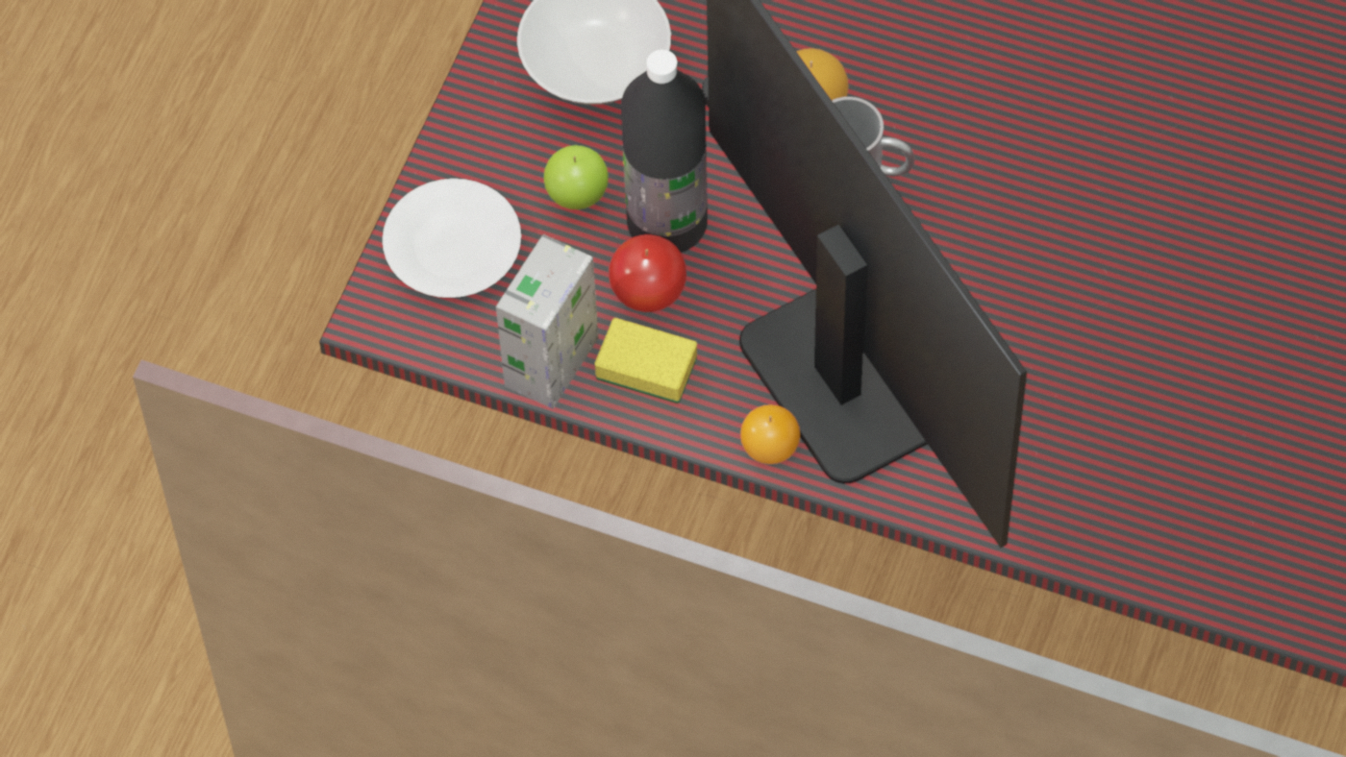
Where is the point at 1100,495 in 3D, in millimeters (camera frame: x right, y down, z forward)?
(447, 122, 4369)

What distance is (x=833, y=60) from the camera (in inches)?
179.53

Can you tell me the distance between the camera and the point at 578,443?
541.6 centimetres

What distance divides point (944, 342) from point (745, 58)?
1.248 feet

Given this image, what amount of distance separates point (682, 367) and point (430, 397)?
109.1 centimetres

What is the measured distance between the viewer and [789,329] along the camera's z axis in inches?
175.62

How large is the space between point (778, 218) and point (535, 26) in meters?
0.417

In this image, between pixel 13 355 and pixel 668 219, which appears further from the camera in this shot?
pixel 13 355

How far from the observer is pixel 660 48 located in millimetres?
4612

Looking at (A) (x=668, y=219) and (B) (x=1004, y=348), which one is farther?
(A) (x=668, y=219)

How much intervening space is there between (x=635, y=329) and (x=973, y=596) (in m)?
1.015

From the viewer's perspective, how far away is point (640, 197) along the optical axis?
443.2 centimetres

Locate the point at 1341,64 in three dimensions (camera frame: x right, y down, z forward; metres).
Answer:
(0.740, -0.347, 4.625)

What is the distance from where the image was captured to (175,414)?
3977 millimetres

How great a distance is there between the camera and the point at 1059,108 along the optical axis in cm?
460.3

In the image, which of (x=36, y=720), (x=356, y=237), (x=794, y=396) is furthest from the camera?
(x=356, y=237)

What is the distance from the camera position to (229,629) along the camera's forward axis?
4.390 meters
